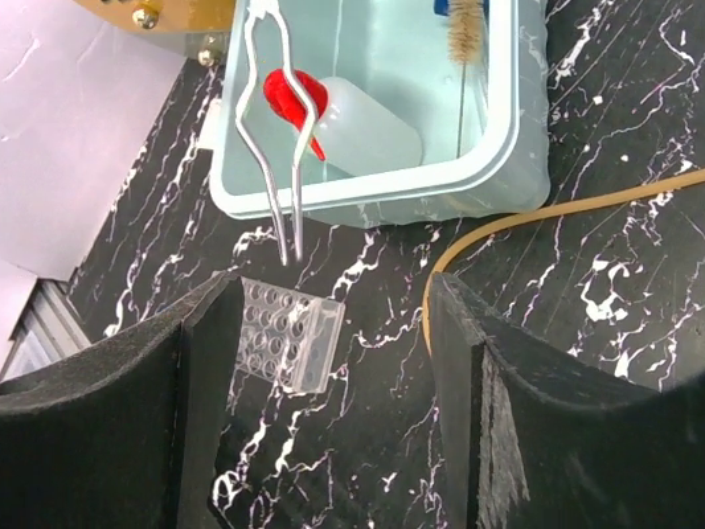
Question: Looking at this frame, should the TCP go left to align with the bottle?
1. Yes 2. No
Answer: 2. No

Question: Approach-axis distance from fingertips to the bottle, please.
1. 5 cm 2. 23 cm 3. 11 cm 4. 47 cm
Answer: 2. 23 cm

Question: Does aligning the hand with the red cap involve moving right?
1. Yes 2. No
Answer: 2. No

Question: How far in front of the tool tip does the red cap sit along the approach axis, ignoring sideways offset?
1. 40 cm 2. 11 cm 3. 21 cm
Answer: 3. 21 cm

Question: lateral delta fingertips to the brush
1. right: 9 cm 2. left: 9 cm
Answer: 1. right: 9 cm

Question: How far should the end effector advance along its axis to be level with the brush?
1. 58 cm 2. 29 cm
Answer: 2. 29 cm

